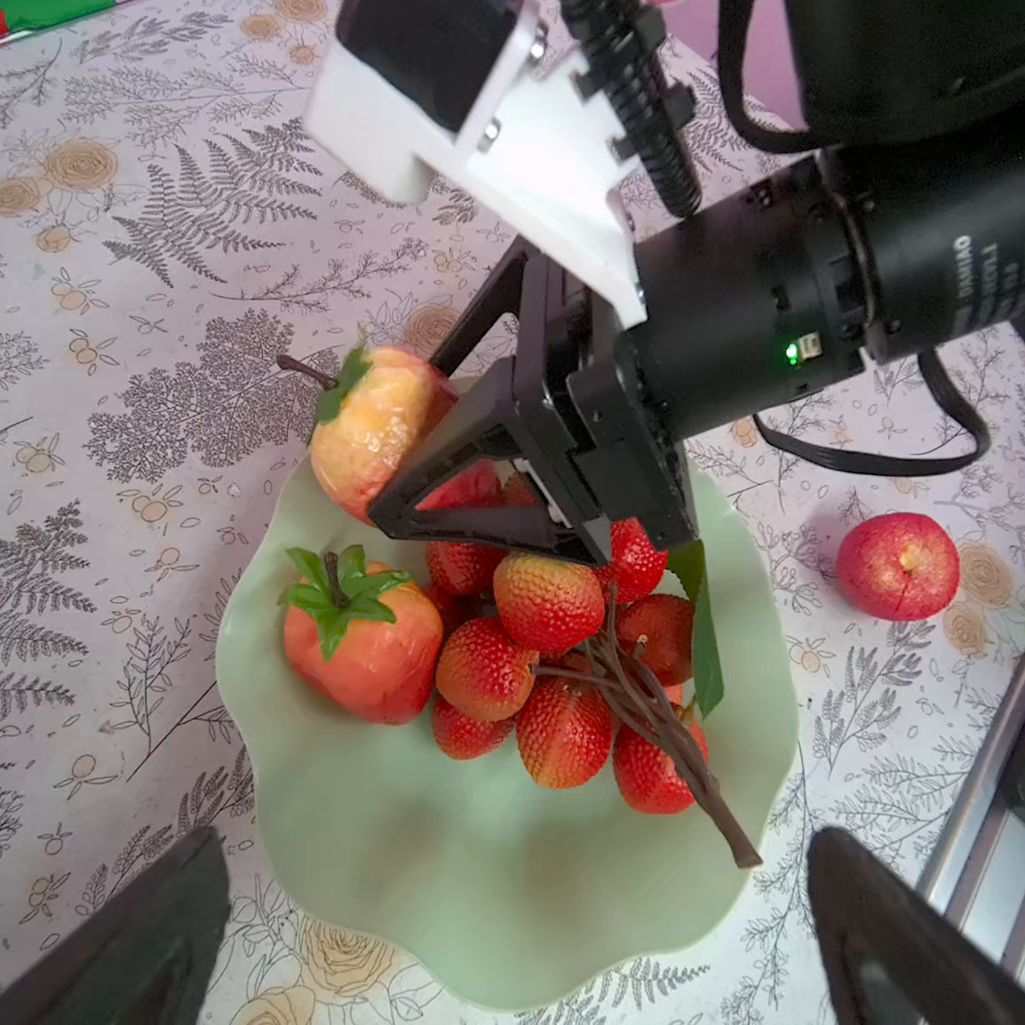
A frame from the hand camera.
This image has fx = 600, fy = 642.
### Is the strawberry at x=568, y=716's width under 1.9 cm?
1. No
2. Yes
1

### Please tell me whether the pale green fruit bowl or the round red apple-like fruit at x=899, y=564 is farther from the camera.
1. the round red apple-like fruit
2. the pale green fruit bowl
1

